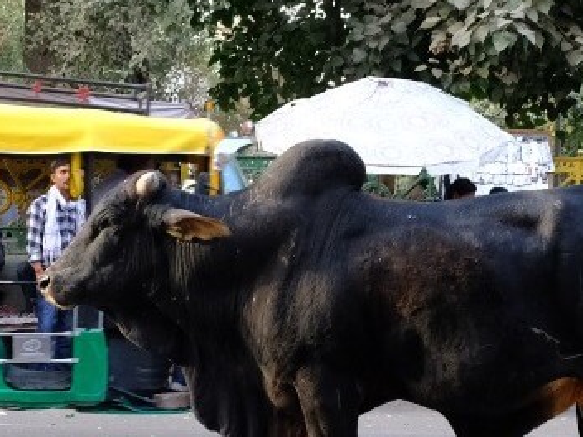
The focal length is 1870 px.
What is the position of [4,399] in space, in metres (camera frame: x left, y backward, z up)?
(1.60, -10.38, -1.01)

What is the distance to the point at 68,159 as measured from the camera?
11038 millimetres

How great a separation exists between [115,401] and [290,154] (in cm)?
337

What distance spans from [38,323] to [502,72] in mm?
9576

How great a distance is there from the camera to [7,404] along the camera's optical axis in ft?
34.3

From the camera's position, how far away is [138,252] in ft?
25.3

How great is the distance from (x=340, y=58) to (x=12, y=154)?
9.84m

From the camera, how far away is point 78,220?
1125cm

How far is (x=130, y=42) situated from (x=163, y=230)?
1038 centimetres

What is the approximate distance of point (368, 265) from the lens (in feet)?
24.0

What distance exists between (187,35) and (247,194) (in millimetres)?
10590

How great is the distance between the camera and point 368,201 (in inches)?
296

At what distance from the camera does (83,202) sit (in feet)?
36.7

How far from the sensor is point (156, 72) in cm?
1795

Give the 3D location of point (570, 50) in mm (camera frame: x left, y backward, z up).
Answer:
(-2715, -18264, 1632)

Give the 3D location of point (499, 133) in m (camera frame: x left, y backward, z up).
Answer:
(-1.73, -15.58, 0.71)

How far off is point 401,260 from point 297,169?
1.99 ft

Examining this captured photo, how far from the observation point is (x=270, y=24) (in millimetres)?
20422
